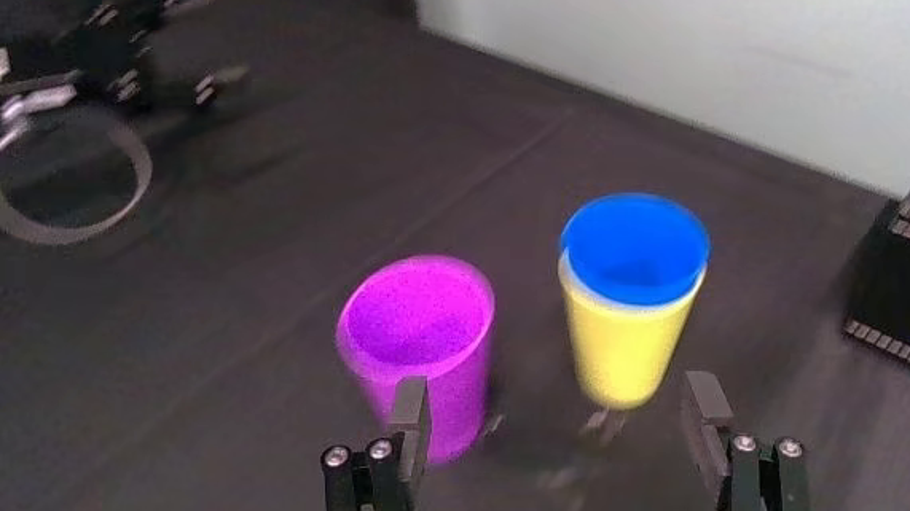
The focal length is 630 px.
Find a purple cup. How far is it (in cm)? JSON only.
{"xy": [419, 336], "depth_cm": 31.3}
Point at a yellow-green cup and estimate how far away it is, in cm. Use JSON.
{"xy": [625, 347], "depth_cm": 28.2}
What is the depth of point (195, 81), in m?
0.395
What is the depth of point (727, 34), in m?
0.748
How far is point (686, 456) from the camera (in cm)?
29.9
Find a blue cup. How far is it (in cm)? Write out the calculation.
Pixel: (631, 245)
Edges: (573, 217), (699, 280)
Apparent size = √((699 - 573)² + (280 - 217)²) = 141 px
Physical size ≈ 6.4 cm
Depth = focal length × physical size / apparent size = 630 × 6.4 / 141 = 28.6 cm
